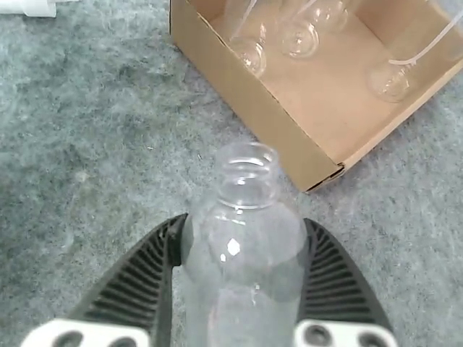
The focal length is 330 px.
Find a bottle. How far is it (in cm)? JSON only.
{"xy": [244, 253], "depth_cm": 11.4}
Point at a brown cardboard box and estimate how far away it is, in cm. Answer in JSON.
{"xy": [312, 108], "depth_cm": 25.0}
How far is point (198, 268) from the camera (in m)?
0.117
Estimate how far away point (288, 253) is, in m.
0.115
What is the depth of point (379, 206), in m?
0.237
